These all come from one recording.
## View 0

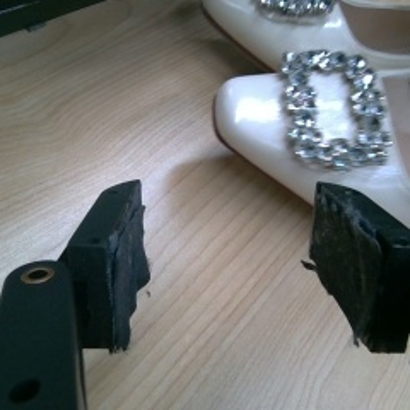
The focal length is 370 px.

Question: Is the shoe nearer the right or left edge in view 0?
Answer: right

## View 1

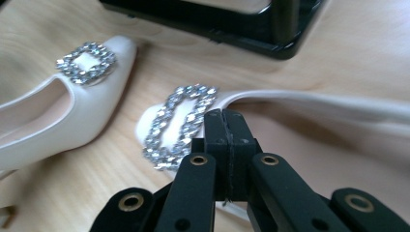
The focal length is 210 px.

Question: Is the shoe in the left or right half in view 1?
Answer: left

